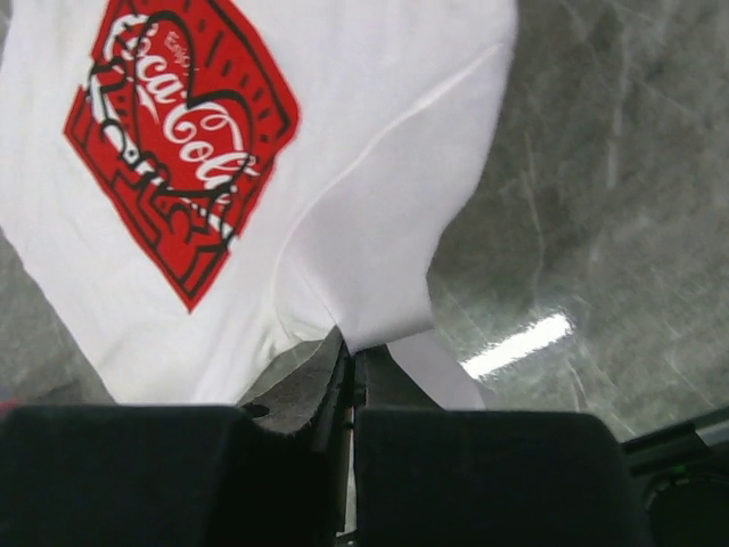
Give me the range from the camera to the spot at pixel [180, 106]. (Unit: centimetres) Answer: 38.9
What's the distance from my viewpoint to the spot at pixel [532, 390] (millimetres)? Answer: 306
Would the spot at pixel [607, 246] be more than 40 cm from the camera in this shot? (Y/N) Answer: N.
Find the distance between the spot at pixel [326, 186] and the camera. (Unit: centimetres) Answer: 34.0
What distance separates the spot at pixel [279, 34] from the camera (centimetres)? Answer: 32.5
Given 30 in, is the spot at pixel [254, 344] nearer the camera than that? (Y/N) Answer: Y.
